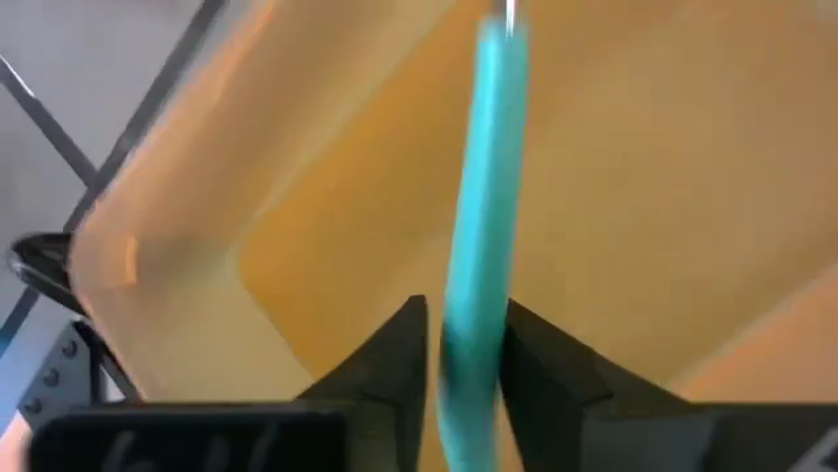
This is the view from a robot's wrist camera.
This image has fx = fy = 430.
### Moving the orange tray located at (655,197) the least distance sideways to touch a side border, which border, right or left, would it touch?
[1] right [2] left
[1]

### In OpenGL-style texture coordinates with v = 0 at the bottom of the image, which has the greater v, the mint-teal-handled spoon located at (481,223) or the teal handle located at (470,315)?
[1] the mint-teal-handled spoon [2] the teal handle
[1]

